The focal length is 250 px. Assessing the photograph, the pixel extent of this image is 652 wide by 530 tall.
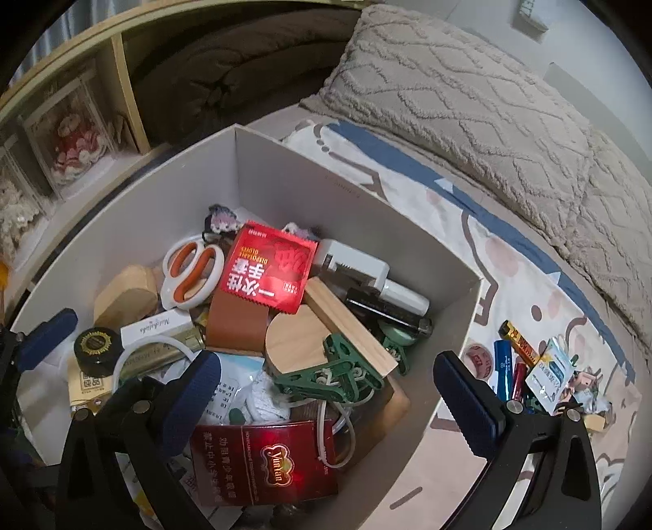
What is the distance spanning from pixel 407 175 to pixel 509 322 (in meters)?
0.255

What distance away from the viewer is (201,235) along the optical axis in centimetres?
25.2

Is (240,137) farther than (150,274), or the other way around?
(240,137)

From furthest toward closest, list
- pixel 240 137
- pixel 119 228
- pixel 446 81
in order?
pixel 446 81 → pixel 240 137 → pixel 119 228

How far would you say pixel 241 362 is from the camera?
6.60 inches

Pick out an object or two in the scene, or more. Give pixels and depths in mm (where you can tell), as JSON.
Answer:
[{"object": "green clip", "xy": [338, 375], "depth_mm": 148}, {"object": "white box", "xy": [457, 326], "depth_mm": 157}, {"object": "red glove packet", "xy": [269, 269], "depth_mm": 187}, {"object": "black round tin", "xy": [96, 351]}]

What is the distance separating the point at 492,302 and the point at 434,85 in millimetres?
425

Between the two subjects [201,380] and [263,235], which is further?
[263,235]

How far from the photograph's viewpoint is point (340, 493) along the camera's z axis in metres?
0.116

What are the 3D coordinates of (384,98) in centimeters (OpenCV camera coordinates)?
(11.5, -36.8, 40.4)

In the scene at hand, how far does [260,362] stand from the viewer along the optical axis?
171 mm

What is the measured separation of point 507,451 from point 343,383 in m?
0.113

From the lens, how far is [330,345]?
17.1 cm

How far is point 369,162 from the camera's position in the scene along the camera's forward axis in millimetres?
343

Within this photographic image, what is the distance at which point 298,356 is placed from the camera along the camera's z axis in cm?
16.9

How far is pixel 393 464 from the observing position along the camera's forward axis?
10.3 centimetres

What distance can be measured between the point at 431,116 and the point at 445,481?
1.872 ft

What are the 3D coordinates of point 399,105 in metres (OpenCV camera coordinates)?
(0.144, -0.350, 0.400)
